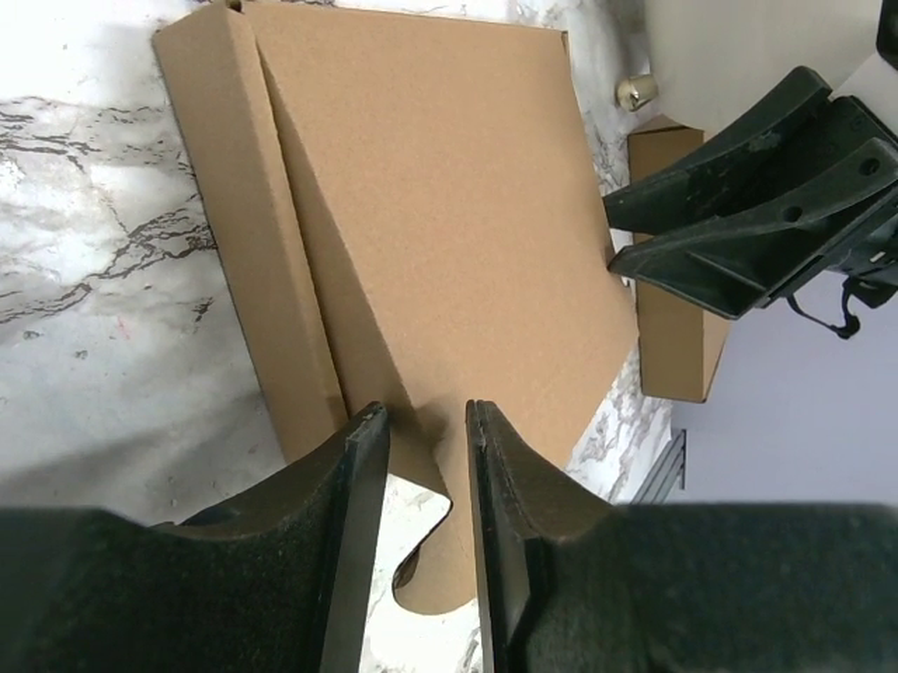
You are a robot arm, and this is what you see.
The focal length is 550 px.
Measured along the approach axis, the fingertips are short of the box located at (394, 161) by 2.3 inches.
